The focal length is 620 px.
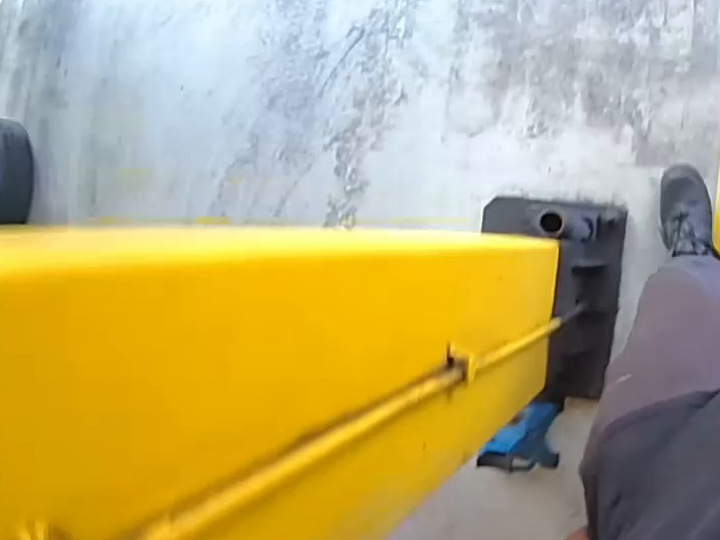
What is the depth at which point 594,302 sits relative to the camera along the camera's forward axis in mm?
1277

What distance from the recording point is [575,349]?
52.57 inches

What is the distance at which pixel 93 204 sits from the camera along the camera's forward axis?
2.11 m

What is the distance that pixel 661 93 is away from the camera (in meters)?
1.22

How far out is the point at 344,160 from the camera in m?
1.59

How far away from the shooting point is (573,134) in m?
1.32

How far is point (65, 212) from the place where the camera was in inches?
87.88

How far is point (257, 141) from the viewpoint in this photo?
5.628 ft
